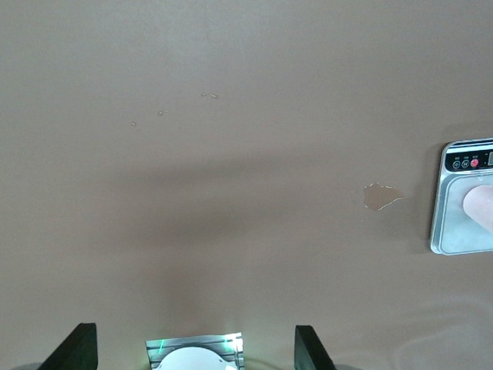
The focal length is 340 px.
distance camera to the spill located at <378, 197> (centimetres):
58.0
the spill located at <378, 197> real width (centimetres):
5.5
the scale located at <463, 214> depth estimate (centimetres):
56.2
